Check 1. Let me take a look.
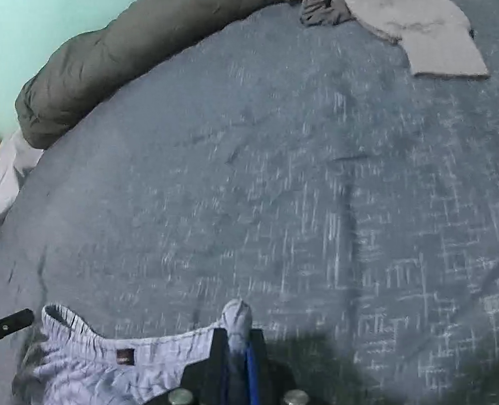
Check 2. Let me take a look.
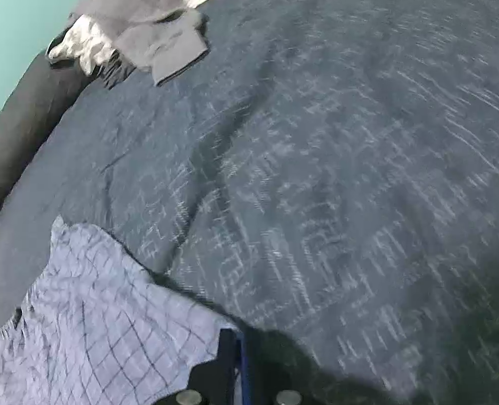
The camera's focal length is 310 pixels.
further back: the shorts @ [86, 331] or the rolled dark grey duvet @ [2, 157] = rolled dark grey duvet
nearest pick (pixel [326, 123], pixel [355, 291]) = pixel [355, 291]
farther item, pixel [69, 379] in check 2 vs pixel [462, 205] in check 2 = pixel [69, 379] in check 2
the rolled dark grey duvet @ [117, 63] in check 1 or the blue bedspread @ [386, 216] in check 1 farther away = rolled dark grey duvet
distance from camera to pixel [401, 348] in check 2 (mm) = 98
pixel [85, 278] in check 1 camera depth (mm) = 313
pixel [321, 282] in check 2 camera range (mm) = 130
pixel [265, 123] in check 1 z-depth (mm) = 312
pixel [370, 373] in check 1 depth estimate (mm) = 128
